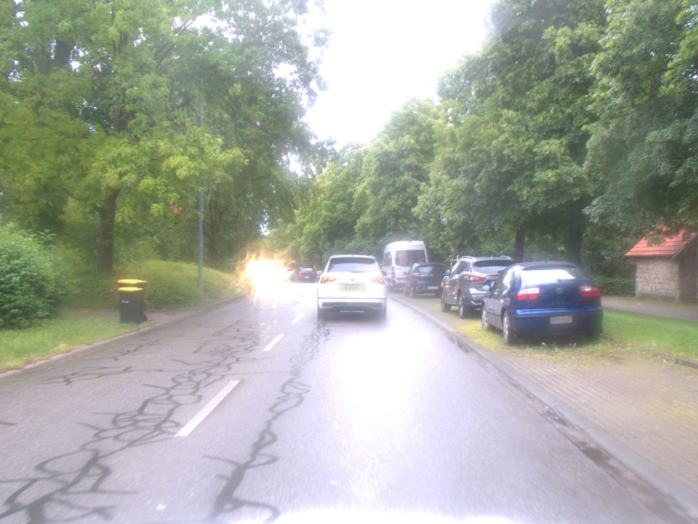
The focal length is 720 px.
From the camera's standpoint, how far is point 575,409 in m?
7.27

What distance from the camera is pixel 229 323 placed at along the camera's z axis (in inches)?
724

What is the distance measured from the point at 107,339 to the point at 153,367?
14.7 ft

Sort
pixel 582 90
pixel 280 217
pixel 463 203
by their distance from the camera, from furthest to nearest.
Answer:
pixel 280 217 > pixel 463 203 > pixel 582 90

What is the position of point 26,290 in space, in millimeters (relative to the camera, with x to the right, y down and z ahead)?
(-6481, 539, 14858)

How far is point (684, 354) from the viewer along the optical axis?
1025 centimetres

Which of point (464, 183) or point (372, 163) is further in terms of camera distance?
point (372, 163)

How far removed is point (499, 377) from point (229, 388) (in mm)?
3490

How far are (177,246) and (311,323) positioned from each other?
3217 centimetres

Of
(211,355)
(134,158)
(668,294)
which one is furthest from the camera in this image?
(668,294)

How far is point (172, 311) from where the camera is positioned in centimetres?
2359

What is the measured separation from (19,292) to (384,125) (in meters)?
51.6

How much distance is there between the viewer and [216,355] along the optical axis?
1168 centimetres

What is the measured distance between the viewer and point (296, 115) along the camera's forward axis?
2283cm

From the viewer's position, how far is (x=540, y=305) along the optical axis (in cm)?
1227

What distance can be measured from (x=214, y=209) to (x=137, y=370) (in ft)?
110

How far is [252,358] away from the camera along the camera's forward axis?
11.2 metres

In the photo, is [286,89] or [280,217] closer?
[286,89]

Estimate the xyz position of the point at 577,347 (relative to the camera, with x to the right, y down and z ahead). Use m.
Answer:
(3.87, 1.38, 12.14)

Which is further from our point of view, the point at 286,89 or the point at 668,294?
the point at 668,294

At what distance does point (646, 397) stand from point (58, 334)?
1086 cm

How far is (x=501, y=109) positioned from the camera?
2830 centimetres

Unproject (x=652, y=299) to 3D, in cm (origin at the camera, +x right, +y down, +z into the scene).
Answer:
(1712, 199, 4022)
